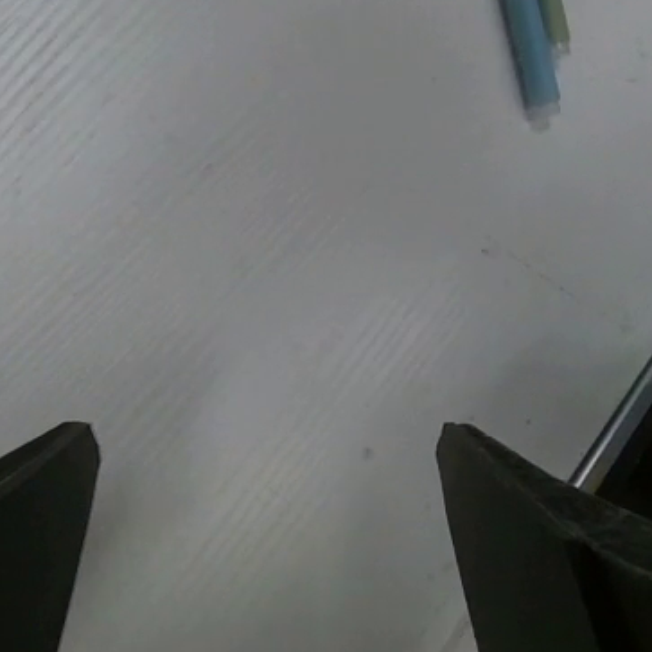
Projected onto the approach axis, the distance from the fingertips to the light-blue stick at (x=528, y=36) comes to 178 millimetres.
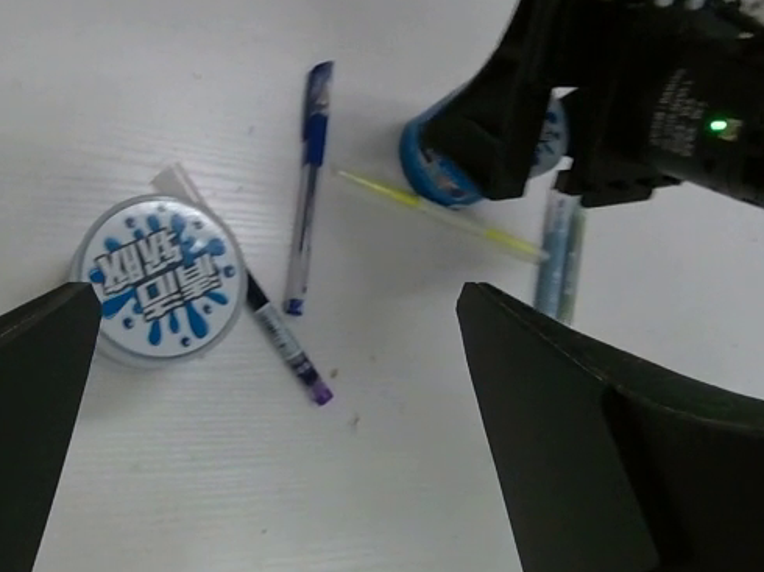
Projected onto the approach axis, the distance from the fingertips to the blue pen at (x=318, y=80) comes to 203 millimetres.
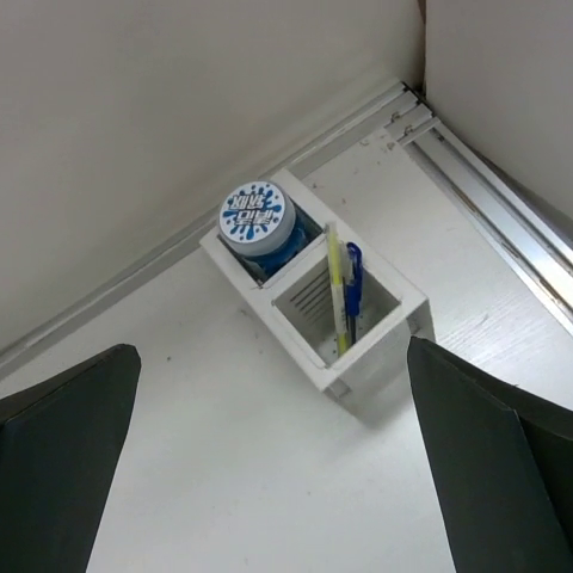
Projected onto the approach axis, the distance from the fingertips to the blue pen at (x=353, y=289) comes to 162 millimetres.
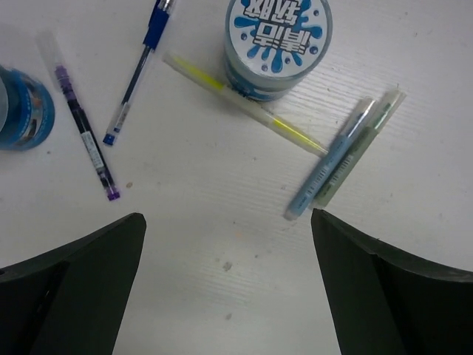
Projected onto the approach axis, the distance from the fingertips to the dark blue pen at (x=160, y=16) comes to 161 millimetres.
